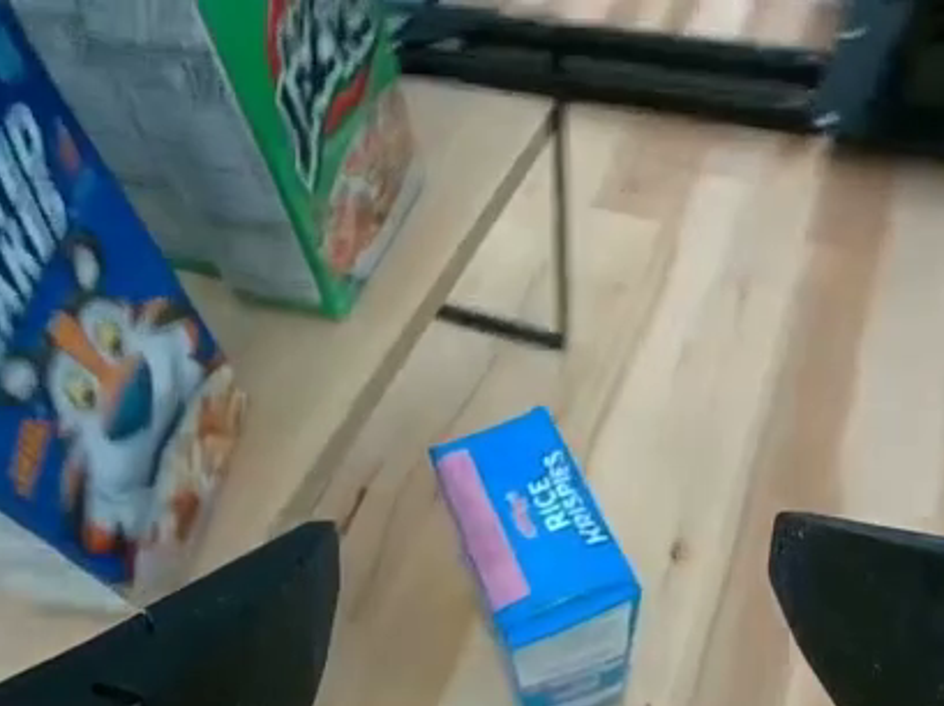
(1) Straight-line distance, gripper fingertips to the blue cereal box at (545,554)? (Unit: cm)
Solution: 11.0 centimeters
